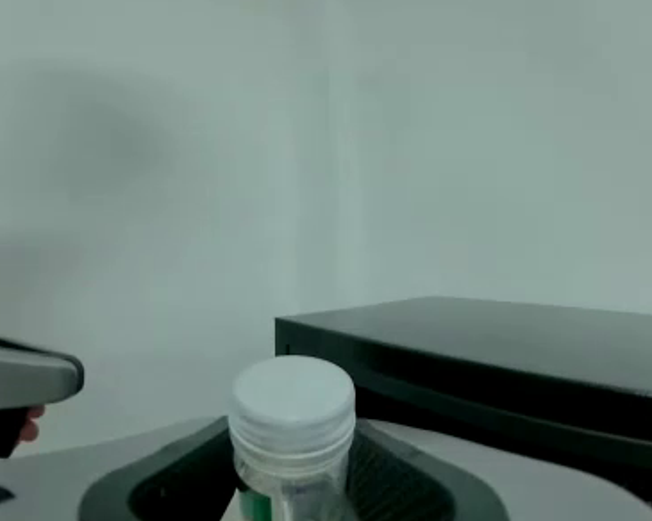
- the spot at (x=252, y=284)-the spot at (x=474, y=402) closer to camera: the spot at (x=474, y=402)
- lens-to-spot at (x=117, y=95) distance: 0.39 m
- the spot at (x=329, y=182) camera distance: 0.59 m
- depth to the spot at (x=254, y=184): 0.61 m
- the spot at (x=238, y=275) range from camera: 0.57 m
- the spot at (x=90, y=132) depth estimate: 0.36 m
